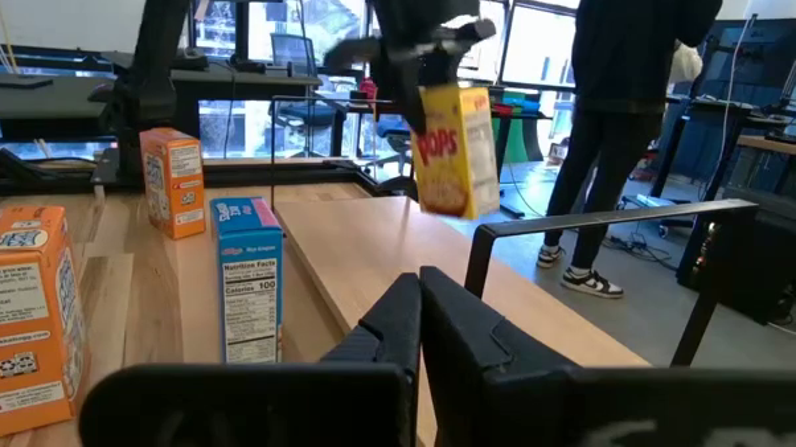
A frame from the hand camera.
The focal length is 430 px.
<question>Is the pointing axis of your fingers within 0.03m of the yellow box at pixel <454, 150>?
(A) No (B) Yes</question>
<answer>(A)</answer>
<question>How far should the end effector advance along its axis to be level with the yellow box at pixel <454, 150>?
(A) 0.508m (B) 0.300m</question>
<answer>(B)</answer>
